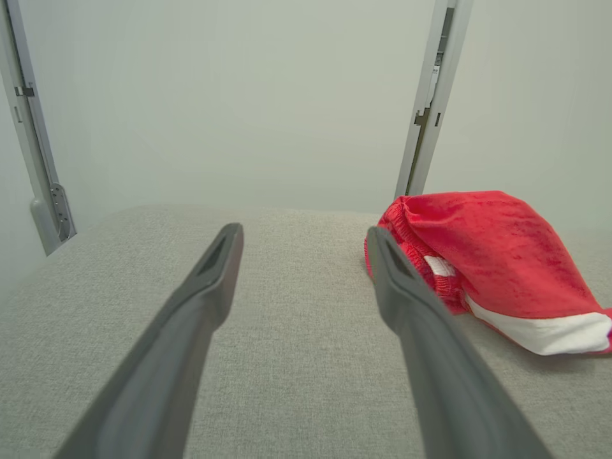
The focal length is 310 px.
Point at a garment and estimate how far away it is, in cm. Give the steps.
Pixel: (486, 252)
Edge pixels: (475, 315), (554, 230)
Apparent size = sqrt((554 - 475)**2 + (315 - 230)**2) = 116 px
Actual size ~ 10.0 cm
Distance from the camera = focal length * actual size / apparent size = 310 * 10.0 / 116 = 26.7 cm
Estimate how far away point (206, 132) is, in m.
0.829
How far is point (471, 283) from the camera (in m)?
0.274
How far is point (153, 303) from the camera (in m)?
0.305
